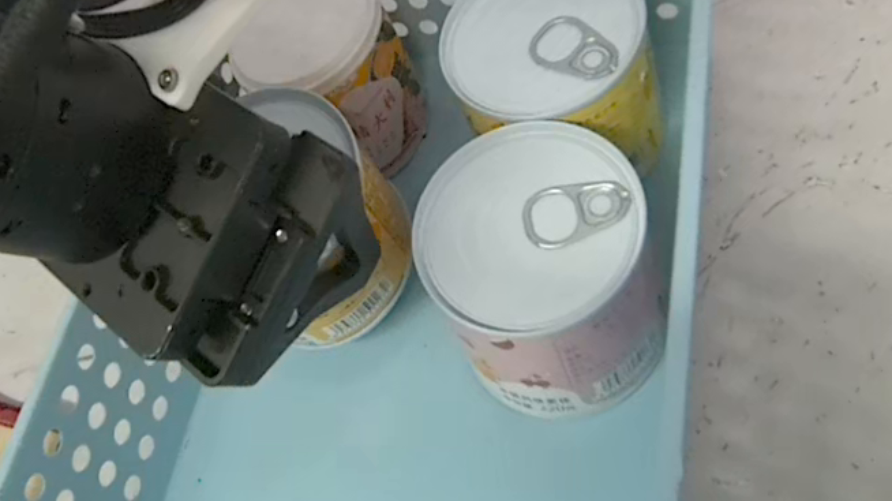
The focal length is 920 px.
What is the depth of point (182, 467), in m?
0.37
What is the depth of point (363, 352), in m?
0.37
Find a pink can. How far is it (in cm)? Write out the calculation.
Location: (540, 272)
Opposite edges: (433, 296), (647, 248)
Span in pixels = √((647 - 433)² + (296 - 248)²) = 219 px
Physical span ≈ 6.7 cm
Depth = focal length × physical span / span in pixels = 920 × 6.7 / 219 = 28.1 cm
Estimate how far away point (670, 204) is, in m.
0.34
